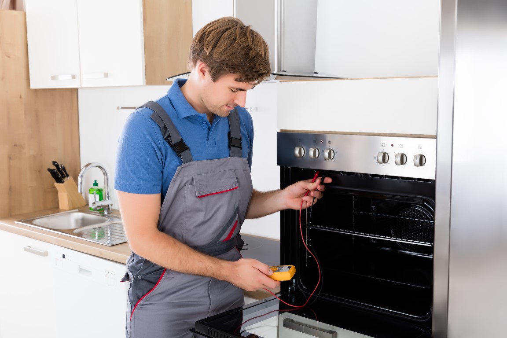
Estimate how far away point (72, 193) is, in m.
2.84
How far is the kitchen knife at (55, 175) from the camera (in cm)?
281.1
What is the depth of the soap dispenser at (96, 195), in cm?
274.6
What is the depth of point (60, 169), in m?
2.81
